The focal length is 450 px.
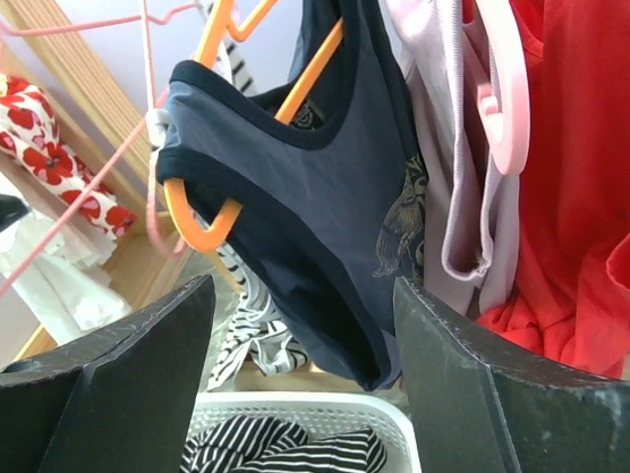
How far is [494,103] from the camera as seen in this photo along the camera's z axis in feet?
0.73

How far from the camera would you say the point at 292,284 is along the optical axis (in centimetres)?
33.1

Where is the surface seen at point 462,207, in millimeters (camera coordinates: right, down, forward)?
(100, -20, 299)

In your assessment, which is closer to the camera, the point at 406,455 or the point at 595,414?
the point at 595,414

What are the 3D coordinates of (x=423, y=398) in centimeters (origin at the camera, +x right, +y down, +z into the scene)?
(2.6, 3.9, 10.6)

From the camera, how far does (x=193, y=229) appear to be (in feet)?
0.80

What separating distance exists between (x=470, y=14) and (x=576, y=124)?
0.14 meters

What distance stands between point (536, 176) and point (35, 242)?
1.780ft

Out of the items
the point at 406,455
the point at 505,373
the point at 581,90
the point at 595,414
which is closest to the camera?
the point at 595,414

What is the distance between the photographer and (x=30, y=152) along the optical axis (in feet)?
1.85

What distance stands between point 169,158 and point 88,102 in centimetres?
24.9

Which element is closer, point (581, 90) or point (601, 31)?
point (601, 31)

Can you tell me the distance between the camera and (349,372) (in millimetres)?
403

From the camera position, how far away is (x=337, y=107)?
372 mm

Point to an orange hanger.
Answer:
(205, 238)

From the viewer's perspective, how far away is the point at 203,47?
0.868 feet

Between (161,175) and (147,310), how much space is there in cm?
14.0

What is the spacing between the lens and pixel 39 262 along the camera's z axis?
2.092 feet
